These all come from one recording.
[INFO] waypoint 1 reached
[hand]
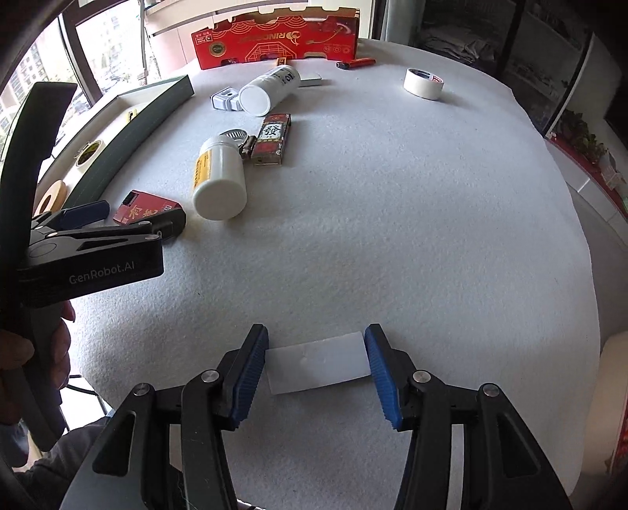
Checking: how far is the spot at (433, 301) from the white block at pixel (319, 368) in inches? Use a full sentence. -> The distance from the spot at (433, 301) to the white block at pixel (319, 368) is 3.1 inches.
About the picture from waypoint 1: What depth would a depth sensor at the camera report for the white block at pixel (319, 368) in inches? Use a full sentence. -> The camera is separated from the white block at pixel (319, 368) by 4.3 inches.
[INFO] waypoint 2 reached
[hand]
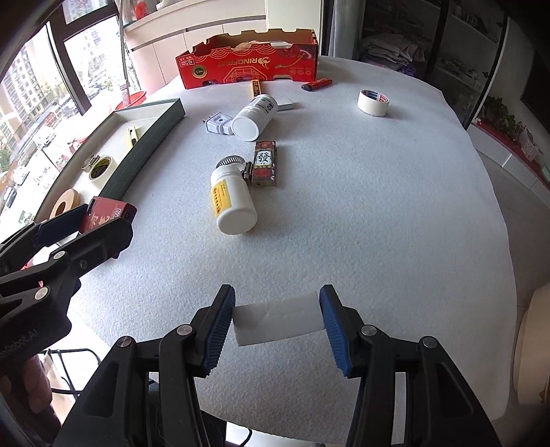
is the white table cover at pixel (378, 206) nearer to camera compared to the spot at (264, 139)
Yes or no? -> yes
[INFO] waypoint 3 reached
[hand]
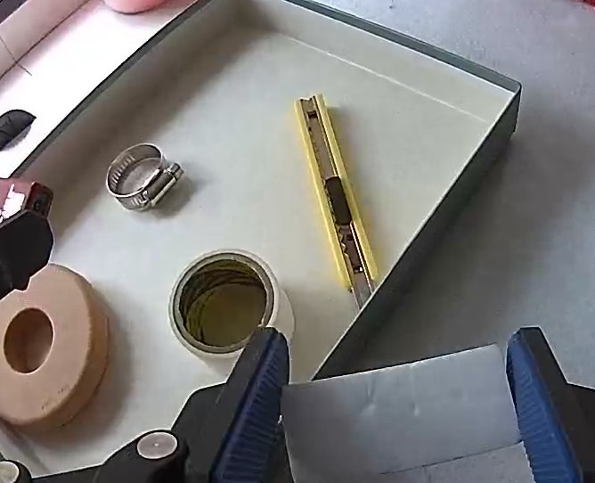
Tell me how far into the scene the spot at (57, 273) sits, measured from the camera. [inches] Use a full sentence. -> The spot at (57, 273) sits 10.2 inches from the camera.
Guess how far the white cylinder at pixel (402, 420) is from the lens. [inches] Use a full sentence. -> The camera is separated from the white cylinder at pixel (402, 420) by 4.3 inches.
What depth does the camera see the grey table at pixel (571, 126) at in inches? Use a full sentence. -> Looking through the camera, the grey table at pixel (571, 126) is about 10.4 inches away.
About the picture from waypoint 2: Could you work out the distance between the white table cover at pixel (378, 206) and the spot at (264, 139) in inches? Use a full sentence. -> Measured point to point, the white table cover at pixel (378, 206) and the spot at (264, 139) are 6.4 inches apart.
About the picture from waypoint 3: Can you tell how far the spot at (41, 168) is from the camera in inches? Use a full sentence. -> The spot at (41, 168) sits 11.5 inches from the camera.
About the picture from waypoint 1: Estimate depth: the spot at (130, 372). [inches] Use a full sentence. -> The picture puts the spot at (130, 372) at a depth of 4.4 inches.
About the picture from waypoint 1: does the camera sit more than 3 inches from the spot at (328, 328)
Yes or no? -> yes
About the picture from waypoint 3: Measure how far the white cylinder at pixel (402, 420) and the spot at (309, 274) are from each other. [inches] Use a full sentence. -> distance from the white cylinder at pixel (402, 420) to the spot at (309, 274) is roughly 5.7 inches
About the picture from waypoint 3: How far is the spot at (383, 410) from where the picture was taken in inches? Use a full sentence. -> From the lens, the spot at (383, 410) is about 4.4 inches away.
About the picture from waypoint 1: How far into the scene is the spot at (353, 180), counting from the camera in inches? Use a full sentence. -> The spot at (353, 180) appears at a camera distance of 6.7 inches.
